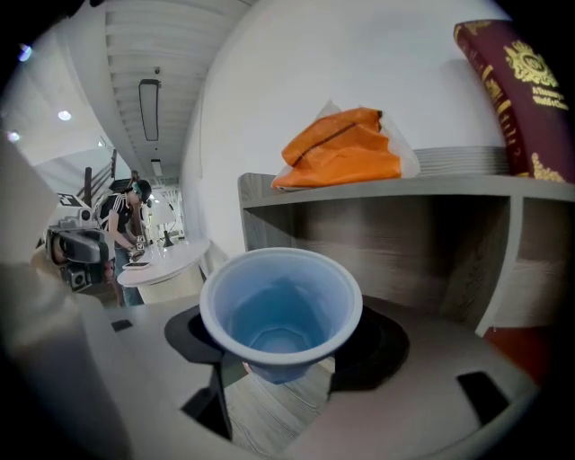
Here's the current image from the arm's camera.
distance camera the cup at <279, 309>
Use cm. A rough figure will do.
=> 10 cm
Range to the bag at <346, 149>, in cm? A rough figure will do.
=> 13 cm
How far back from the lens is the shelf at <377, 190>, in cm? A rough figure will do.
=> 8 cm
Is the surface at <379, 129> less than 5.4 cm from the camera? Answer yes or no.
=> no
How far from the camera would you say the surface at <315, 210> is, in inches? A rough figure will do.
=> 11 in
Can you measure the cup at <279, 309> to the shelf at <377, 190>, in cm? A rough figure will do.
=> 12 cm
